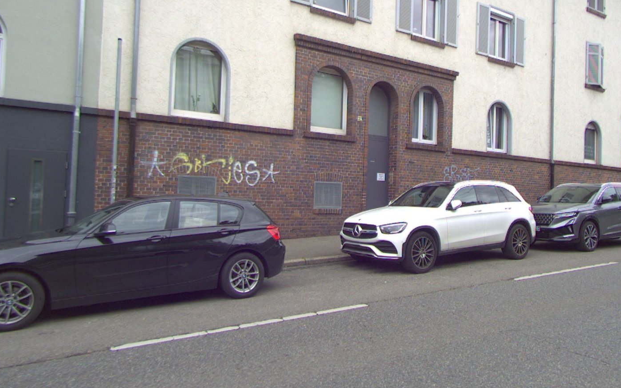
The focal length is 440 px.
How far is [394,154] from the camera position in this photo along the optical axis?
12.8 meters

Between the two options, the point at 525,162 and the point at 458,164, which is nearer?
the point at 458,164

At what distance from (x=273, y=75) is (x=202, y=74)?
5.75 feet

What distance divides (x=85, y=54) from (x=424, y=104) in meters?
9.96

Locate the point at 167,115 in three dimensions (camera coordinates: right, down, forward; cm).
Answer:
(-311, -166, 949)

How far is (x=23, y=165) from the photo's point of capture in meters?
8.29

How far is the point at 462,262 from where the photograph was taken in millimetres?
8461

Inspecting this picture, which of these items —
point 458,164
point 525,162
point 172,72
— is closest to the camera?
point 172,72

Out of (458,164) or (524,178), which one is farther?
(524,178)

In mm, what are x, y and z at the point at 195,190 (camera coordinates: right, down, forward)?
(-2622, -82, 9997)

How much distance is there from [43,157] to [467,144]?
12132mm

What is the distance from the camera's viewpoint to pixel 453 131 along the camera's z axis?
14188 mm

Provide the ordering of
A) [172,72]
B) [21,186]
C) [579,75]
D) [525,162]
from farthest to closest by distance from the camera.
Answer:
[579,75] → [525,162] → [172,72] → [21,186]

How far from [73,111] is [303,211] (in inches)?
223

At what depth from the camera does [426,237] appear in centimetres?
795

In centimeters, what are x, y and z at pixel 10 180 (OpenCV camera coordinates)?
(-559, -25, 820)

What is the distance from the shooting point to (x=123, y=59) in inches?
360

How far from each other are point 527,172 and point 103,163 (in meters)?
14.2

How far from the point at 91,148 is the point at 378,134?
303 inches

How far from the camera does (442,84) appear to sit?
45.3 ft

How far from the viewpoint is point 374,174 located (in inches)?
508

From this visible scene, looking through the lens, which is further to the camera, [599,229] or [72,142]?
[599,229]

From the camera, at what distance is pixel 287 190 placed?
11.1 m
